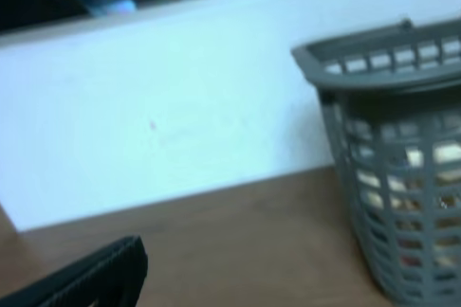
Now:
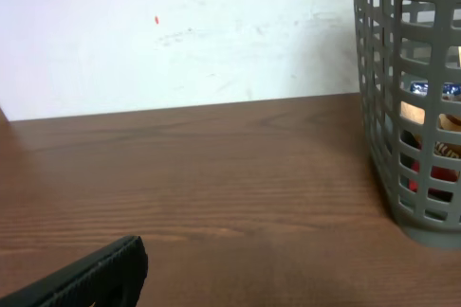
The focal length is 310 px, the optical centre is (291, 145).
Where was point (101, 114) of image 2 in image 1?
[105, 213]
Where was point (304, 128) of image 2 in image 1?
[294, 207]
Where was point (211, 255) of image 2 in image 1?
out of view
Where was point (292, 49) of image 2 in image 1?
[275, 134]
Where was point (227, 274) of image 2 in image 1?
out of view
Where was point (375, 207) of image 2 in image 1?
[365, 283]
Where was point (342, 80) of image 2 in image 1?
[324, 153]
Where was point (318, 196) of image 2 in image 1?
[314, 278]
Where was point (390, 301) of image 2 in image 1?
out of view
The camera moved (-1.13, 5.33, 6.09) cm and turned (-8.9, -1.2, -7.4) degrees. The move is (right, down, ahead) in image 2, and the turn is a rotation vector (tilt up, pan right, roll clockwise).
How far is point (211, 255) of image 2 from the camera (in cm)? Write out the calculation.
Same point in image 1: out of view, so can't triangulate
Depth by eye ≈ 30.2 cm
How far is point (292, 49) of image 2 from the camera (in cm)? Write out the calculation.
Same point in image 1: (275, 134)
Lens distortion: small
With the camera's turn undone = (275, 134) rotated by (8.9, 1.2, 7.4) degrees = (286, 84)
Disparity in y = 84 - 49 = 35 px
Pixels from centre = 84 - 145 = -61 px
Depth = (focal length · move down - pixels from centre · move ahead) / disparity = (310 · 5.33 - (-61) · 6.09) / 35 = (1652.3 - (-371.49)) / 35 = 2023.79 / 35 = 57.8 cm
